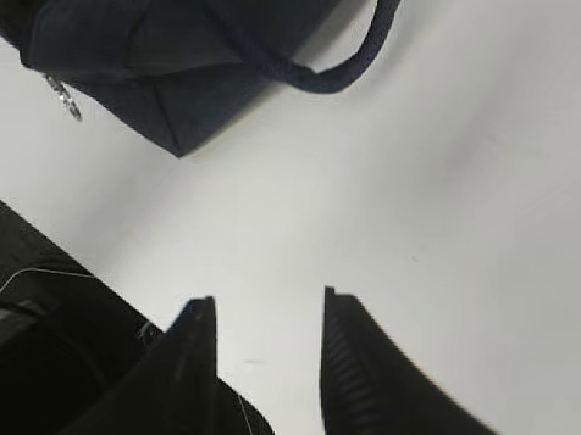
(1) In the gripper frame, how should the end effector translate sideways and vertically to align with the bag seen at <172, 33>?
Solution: 37 mm left, 37 mm up
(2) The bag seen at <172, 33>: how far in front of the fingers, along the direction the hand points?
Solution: ~164 mm
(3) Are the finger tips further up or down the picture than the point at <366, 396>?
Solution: up
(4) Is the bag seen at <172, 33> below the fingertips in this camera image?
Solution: no
